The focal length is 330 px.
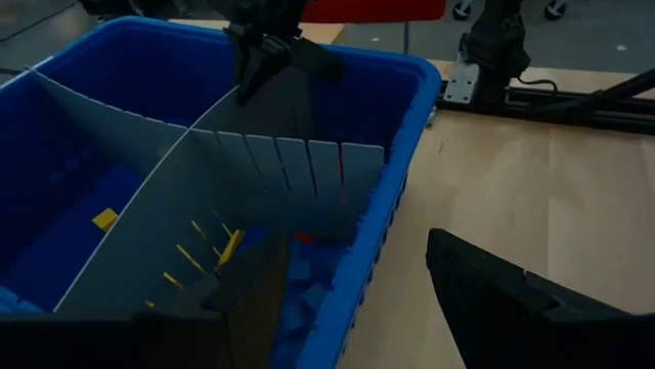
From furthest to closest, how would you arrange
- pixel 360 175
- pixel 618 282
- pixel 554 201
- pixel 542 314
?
pixel 554 201 > pixel 618 282 > pixel 360 175 > pixel 542 314

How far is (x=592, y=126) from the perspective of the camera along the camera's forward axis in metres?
0.57

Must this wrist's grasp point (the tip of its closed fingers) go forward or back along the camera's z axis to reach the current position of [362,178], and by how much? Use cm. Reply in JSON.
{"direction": "forward", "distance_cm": 24.0}

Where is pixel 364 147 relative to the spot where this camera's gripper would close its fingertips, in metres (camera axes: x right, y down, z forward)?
(0.023, -0.057, 0.206)

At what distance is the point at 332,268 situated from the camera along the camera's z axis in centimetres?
44.1

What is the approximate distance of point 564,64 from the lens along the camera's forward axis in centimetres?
185.7

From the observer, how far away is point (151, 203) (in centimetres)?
30.3

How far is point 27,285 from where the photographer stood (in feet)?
1.53

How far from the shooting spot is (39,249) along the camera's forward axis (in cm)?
50.3

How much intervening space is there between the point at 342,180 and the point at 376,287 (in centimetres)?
17.4

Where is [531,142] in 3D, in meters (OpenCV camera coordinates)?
(0.352, -0.077, 0.572)

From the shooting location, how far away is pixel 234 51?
37.1 centimetres

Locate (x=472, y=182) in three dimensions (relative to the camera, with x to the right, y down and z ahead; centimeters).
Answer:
(23.2, -0.7, 53.7)

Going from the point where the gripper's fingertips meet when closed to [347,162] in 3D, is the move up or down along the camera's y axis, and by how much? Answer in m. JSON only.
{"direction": "up", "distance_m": 0.044}

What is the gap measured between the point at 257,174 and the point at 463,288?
323 millimetres

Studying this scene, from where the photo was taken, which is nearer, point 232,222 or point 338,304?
point 338,304

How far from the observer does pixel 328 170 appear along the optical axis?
352 millimetres

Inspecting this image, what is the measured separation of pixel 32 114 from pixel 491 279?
61.8cm

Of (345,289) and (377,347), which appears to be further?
(377,347)

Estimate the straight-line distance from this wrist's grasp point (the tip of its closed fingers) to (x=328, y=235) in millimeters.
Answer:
349

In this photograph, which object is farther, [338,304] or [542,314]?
[338,304]

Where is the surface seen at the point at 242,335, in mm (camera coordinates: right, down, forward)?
(-17, 29, 65)

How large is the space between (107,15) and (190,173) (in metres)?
4.06

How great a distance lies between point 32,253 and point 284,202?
412 millimetres

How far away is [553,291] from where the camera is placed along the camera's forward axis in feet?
0.22

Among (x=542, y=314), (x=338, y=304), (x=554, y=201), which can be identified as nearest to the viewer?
(x=542, y=314)

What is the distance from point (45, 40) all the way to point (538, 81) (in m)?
4.41
